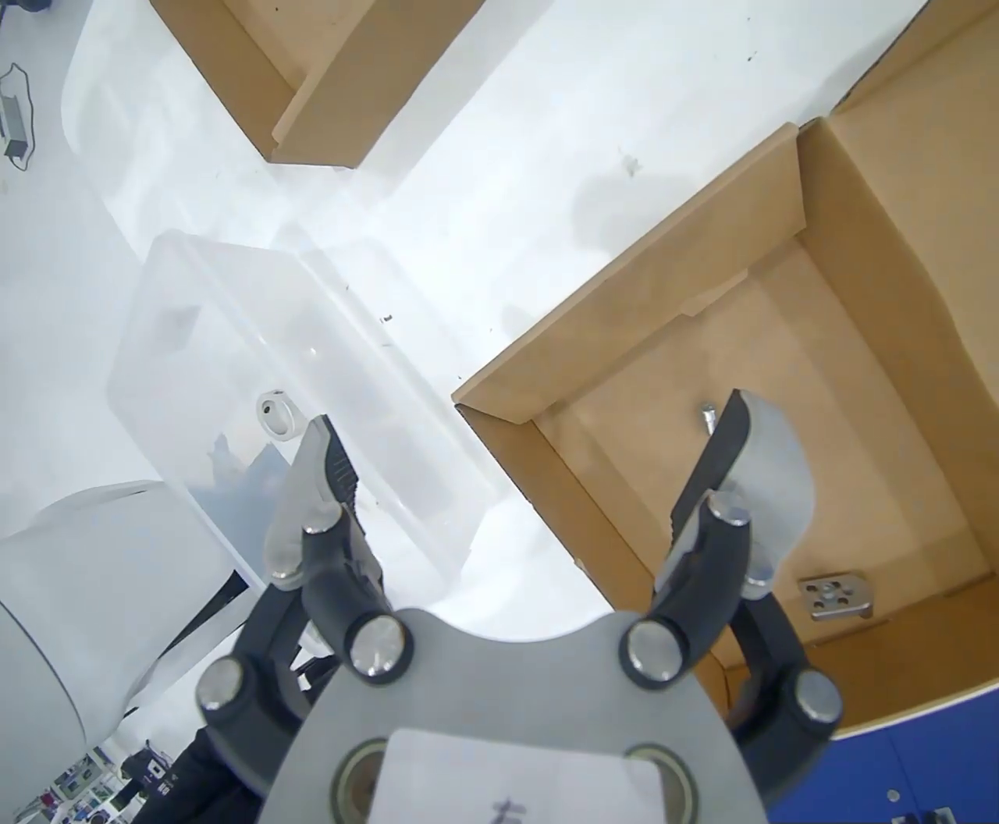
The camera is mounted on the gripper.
Input: How much jaw opening does the square metal plate at (835, 598) require (centimeters)?
Output: 2.8 cm.
Input: Determine the length of the square metal plate at (835, 598). Use centimeters.
Output: 4.1 cm.
Input: Estimate the distance that separates the square metal plate at (835, 598) and the small bolt at (706, 414). Use centimeters.
Output: 15.2 cm.
Input: What's the z-distance of the square metal plate at (835, 598) from the camera (centimeters)?
Output: 24.0 cm.
